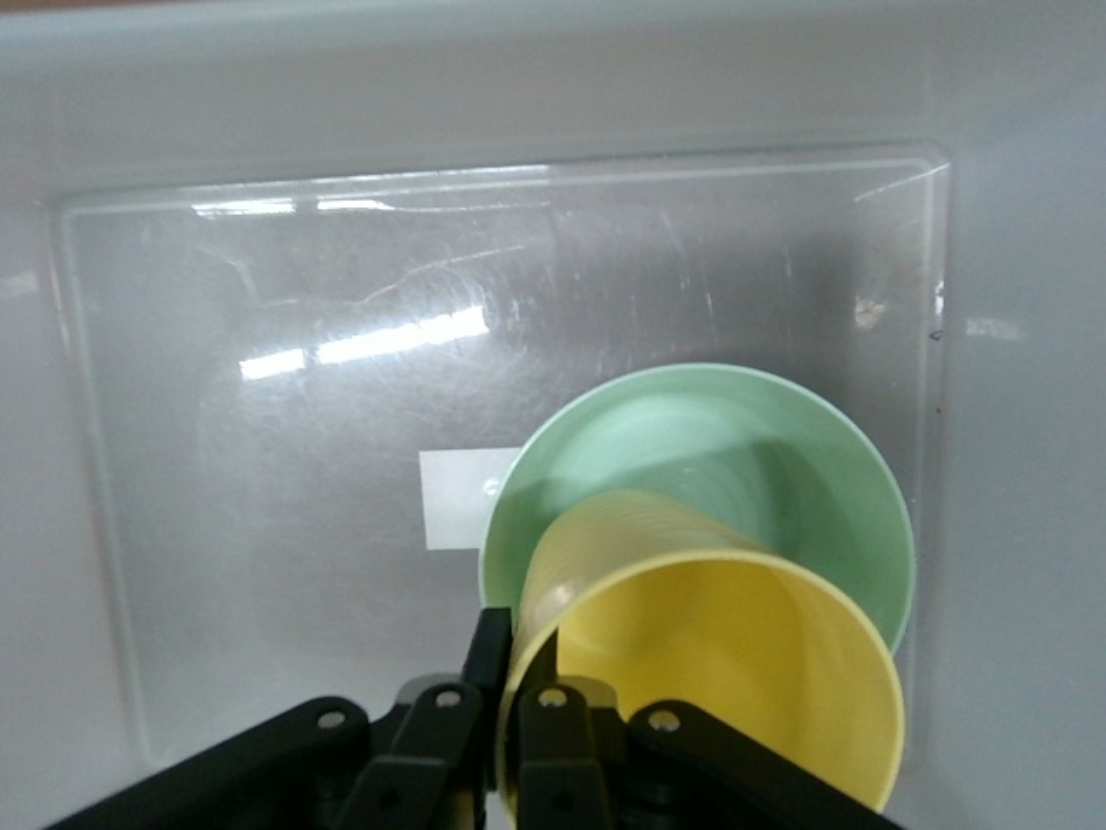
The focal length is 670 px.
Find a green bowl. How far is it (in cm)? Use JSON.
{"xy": [735, 441], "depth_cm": 22.2}
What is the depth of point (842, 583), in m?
0.21
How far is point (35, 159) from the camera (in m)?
0.19
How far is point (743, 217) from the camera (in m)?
0.21
